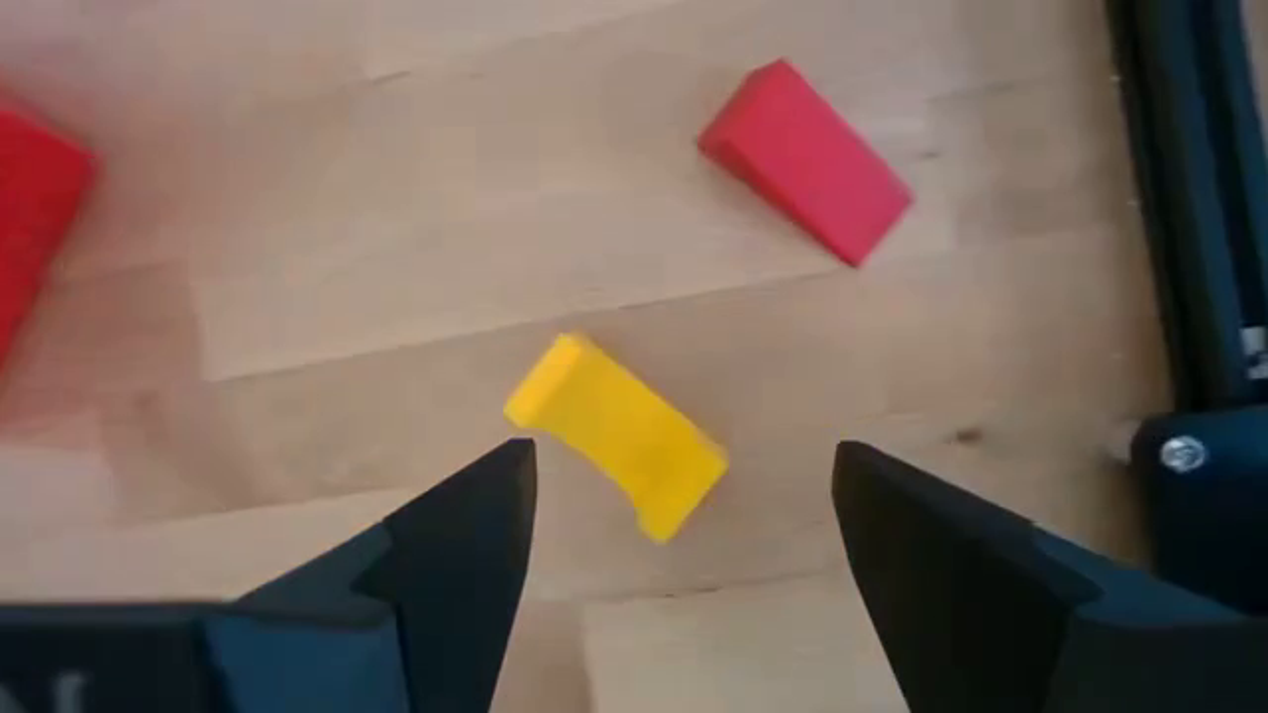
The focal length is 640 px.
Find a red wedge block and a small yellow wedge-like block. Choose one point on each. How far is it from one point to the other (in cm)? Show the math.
Red wedge block: pixel (807, 161), depth: about 18.2 cm
Small yellow wedge-like block: pixel (619, 436), depth: about 17.3 cm
Difference across the image: about 9.4 cm
Depth difference = 18.2 - 17.3 = 0.9 cm
Straight-line distance = sqrt(difference across the image^2 + depth difference^2) = sqrt(9.4^2 + 0.9^2) = 9.4 cm
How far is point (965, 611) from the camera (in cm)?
7.1
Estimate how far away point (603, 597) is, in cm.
20.9
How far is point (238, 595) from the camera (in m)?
0.225
